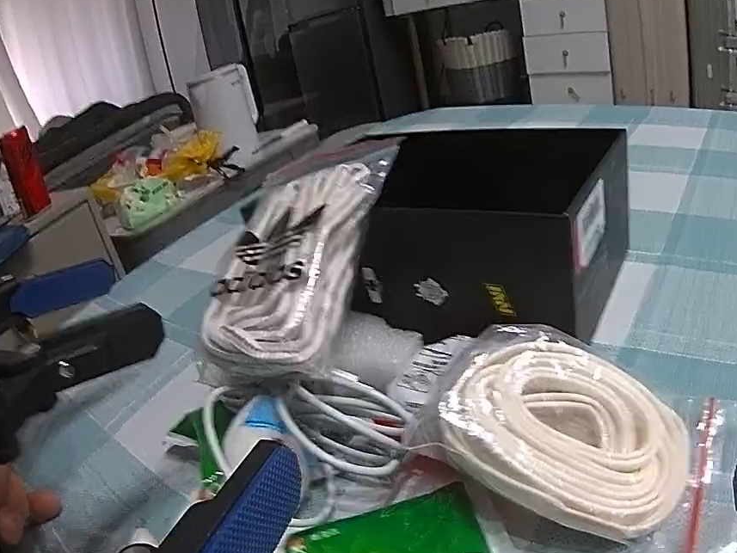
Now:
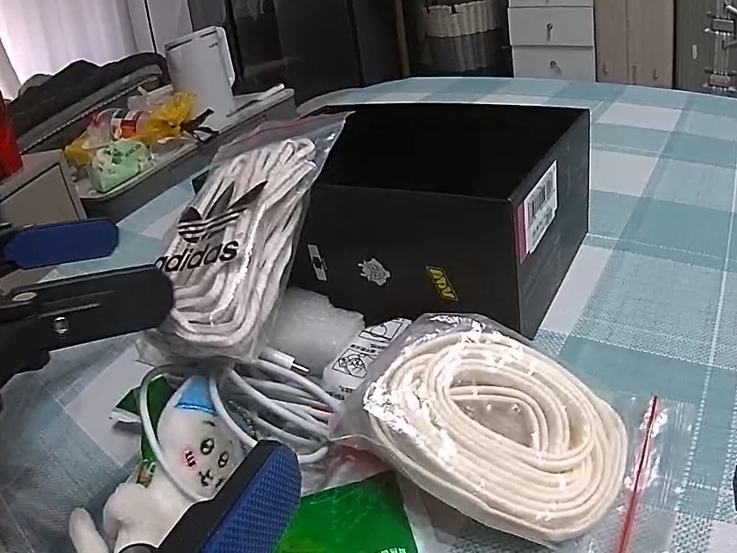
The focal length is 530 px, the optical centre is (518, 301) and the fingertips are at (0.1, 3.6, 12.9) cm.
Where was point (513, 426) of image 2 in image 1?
[581, 430]
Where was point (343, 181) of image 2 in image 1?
[401, 203]
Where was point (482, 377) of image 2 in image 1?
[551, 384]
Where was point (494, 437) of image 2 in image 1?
[566, 440]
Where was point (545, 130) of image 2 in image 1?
[589, 149]
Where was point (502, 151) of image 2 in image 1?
[551, 170]
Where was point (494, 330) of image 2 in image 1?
[559, 339]
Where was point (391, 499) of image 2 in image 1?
[462, 508]
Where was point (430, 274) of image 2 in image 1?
[488, 291]
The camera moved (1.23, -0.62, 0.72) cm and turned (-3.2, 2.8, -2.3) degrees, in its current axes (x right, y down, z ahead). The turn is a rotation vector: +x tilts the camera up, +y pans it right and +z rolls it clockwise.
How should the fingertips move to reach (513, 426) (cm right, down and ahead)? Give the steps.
Same point in image 1: (581, 430)
Lens distortion: small
Corrected for the turn = (581, 430) rotated by (3.2, -2.8, 2.3) degrees = (550, 400)
Parallax in x = 550 - 513 = 37 px
Pixels from centre = 550 - 518 = 32 px
Depth = (focal length × move right - pixels from centre × move ahead) / parallax = (530 × 1.23 - 32 × 0.72) / 37 = (651.9 - 23.04) / 37 = 628.86 / 37 = 17.0 cm
Right of the camera = (x - centre x) × depth / focal length = (513 - 518) × 17.0 / 530 = -0.2 cm
Down from the camera = (y - centre y) × depth / focal length = (426 - 301) × 17.0 / 530 = 4.0 cm
Offset = (right, down, depth) - fingertips = (-0.2, 4.0, 17.0) - (0.1, 3.6, 12.9) = (-0.3, 0.4, 4.1) cm
Between the fingers? no
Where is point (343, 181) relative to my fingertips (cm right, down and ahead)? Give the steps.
Same point in image 1: (401, 203)
Lens distortion: too large to triangulate
Estimated depth ≈ 33.9 cm
Right of the camera ≈ -11.9 cm
Down from the camera ≈ -8.2 cm
Offset = (right, down, depth) - fingertips = (-11.9, -8.2, 33.9) - (0.1, 3.6, 12.9) = (-12.0, -11.8, 21.0) cm
Between the fingers? no
